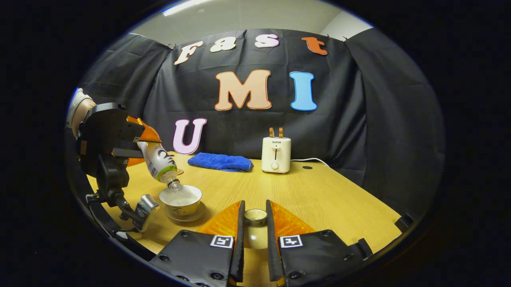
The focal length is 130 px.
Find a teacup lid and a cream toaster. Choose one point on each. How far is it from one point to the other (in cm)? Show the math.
Teacup lid: at (255, 216), depth ~ 11.8 cm
Cream toaster: at (276, 154), depth ~ 57.5 cm
Difference across the image ~ 10.1 cm
Depth difference = 57.5 - 11.8 = 45.7 cm
Distance = sqrt(difference across the image**2 + depth difference**2) = sqrt(10.1**2 + 45.7**2) = 46.8 cm
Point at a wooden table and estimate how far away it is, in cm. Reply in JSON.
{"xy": [327, 199], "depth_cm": 31.6}
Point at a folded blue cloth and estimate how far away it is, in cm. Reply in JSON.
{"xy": [220, 162], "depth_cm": 64.2}
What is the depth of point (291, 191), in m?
0.397
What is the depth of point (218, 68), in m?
0.780
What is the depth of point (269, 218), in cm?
10.6
